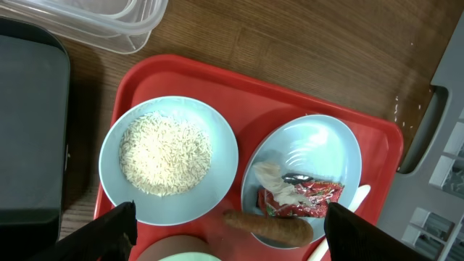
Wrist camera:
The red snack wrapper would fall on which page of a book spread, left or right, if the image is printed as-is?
right
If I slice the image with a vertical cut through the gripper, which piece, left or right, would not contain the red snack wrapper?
left
